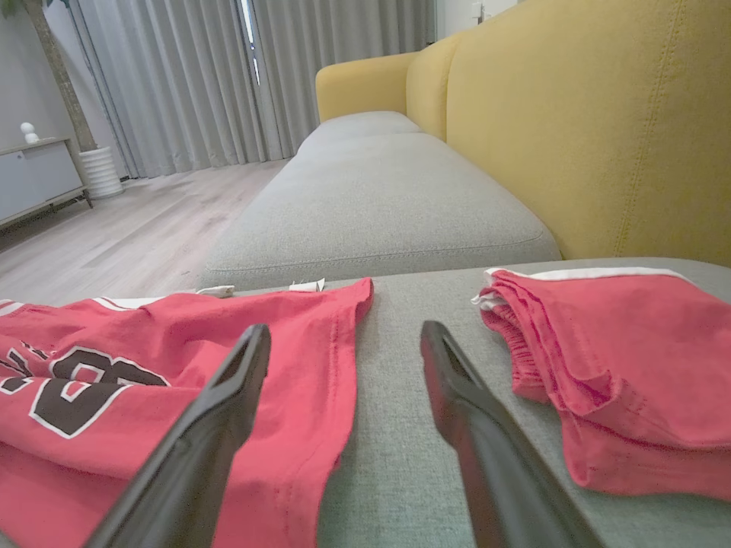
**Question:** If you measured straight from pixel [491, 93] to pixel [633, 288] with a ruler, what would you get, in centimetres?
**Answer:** Looks like 81.6 centimetres.

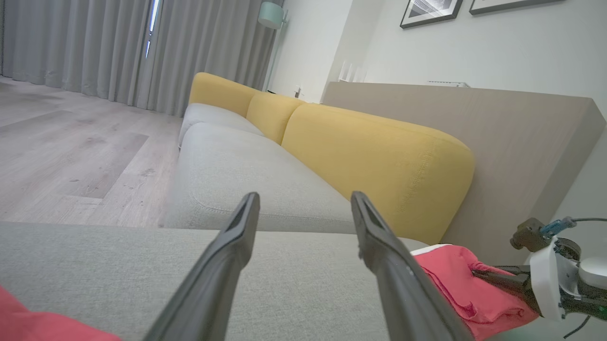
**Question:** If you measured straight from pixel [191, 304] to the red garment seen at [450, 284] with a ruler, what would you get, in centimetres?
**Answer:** Looks like 43.5 centimetres.

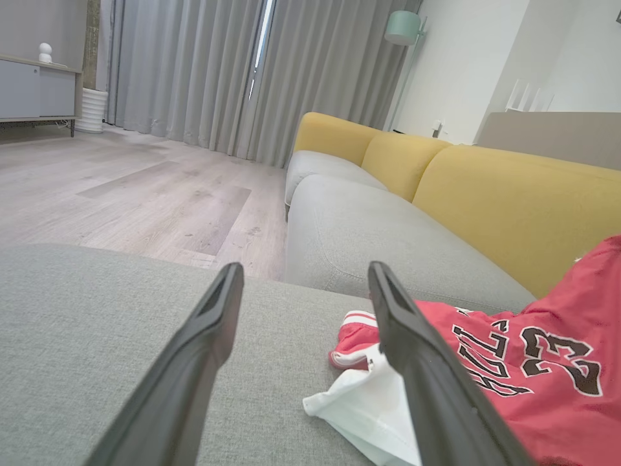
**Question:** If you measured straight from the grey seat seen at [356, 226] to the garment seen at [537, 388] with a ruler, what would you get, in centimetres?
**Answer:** Looks like 55.9 centimetres.

